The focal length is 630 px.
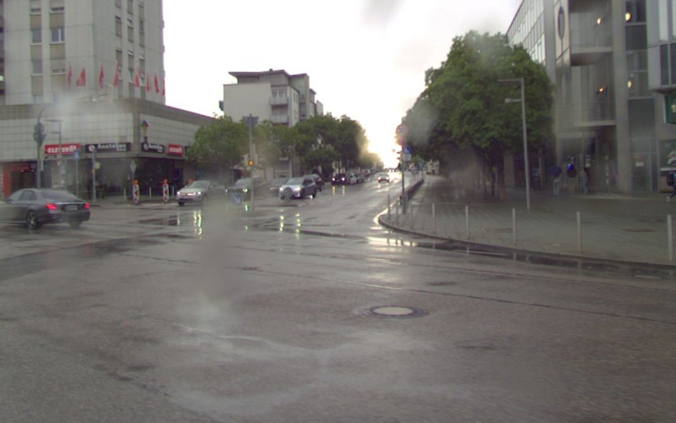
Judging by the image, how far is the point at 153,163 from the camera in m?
60.2

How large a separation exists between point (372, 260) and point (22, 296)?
158ft

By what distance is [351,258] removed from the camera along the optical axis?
13.9 meters

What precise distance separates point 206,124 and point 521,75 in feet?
125

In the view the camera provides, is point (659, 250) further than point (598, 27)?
No

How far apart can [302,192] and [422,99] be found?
11.2 m

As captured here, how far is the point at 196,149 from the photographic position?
179 ft

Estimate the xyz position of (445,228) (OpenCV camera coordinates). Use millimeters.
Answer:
(3870, 574, 22804)

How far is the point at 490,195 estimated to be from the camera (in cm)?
4860

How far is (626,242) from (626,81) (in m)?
23.3

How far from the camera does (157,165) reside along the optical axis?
60204 millimetres

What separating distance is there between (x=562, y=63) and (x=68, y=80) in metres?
45.5

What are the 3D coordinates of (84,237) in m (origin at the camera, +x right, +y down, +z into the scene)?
(-8.26, 0.80, 20.69)

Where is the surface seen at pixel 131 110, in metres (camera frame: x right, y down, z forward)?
(-16.83, -7.99, 50.82)

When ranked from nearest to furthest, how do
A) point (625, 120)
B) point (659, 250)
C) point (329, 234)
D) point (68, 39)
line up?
point (659, 250), point (329, 234), point (625, 120), point (68, 39)

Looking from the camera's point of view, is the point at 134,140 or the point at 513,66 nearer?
the point at 513,66

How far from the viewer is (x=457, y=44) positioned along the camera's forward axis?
40.2m

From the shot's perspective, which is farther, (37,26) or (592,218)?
(37,26)

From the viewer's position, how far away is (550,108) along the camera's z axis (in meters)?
40.3

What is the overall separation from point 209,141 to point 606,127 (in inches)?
1376

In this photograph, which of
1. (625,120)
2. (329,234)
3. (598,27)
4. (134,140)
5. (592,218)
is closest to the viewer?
(329,234)

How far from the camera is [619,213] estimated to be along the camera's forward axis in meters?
27.7

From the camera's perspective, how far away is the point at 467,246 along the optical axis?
17.5m
